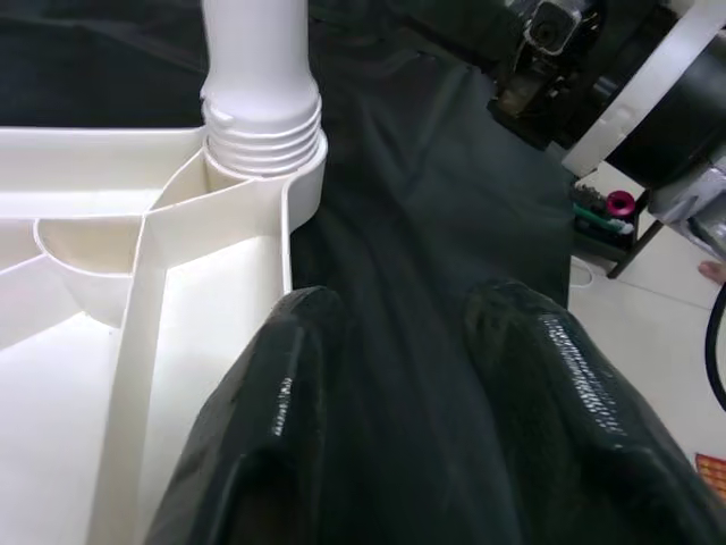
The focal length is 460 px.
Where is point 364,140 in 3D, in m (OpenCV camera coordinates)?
(-0.002, -0.086, 0.301)

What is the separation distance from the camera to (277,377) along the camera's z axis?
0.210 feet

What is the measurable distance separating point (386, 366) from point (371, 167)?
13.6 centimetres

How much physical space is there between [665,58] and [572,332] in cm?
10.2

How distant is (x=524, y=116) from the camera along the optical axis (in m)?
0.148

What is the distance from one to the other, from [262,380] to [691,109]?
0.139m

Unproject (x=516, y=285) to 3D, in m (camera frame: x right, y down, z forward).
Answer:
(0.028, 0.003, 0.088)

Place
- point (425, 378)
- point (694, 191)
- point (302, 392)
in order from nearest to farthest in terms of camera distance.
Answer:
point (302, 392) → point (694, 191) → point (425, 378)

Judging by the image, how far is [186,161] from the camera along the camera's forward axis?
23.0 cm

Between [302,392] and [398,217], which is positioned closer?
[302,392]

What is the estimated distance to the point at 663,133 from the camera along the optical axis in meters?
0.135

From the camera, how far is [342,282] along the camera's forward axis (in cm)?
22.8

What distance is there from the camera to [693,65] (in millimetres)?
127

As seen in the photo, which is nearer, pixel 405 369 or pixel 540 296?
pixel 540 296

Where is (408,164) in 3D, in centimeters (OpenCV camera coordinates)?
(2.5, -6.8, 29.0)

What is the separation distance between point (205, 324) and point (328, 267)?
2.67 inches

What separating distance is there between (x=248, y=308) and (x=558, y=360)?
0.154 meters

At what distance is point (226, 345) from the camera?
187 mm

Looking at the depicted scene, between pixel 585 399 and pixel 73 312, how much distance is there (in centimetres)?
20.4

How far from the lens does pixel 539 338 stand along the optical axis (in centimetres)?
7.0

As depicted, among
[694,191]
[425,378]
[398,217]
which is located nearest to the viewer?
[694,191]

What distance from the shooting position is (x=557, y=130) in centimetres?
14.6
